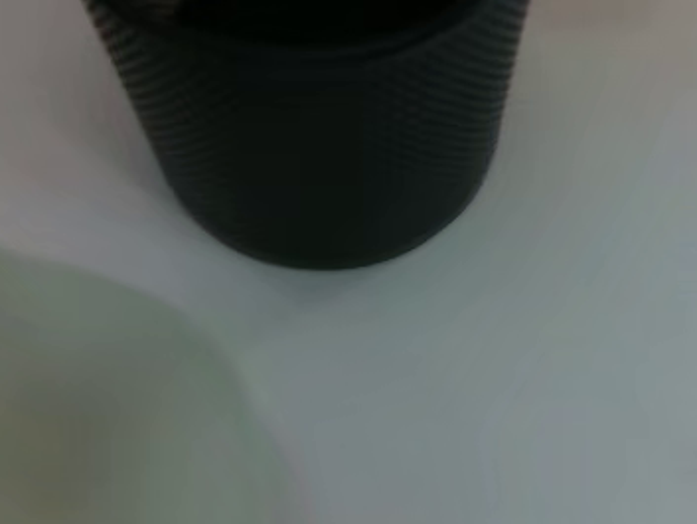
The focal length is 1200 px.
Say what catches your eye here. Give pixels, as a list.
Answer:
- pen holder (299, 44)

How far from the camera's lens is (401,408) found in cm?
25.5

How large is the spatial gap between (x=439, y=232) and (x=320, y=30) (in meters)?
0.054

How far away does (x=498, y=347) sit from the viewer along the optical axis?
0.847 ft

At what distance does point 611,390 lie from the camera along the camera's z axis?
254 millimetres

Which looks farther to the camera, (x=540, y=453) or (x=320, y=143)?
(x=540, y=453)

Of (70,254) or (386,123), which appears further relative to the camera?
(70,254)

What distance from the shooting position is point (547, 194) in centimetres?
26.8

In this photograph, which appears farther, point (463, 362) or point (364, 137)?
point (463, 362)

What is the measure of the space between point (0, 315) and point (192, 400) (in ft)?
0.125

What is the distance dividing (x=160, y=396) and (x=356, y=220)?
0.172 feet

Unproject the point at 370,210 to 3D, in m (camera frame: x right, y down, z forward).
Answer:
(0.004, -0.010, 0.233)

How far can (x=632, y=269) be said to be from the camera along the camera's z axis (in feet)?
0.860

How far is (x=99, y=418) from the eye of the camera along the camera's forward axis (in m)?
0.225

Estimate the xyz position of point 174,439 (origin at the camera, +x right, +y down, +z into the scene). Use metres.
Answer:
(-0.031, 0.032, 0.216)

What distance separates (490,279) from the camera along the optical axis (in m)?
0.263

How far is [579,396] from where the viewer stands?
254mm

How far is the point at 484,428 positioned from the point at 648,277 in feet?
0.163
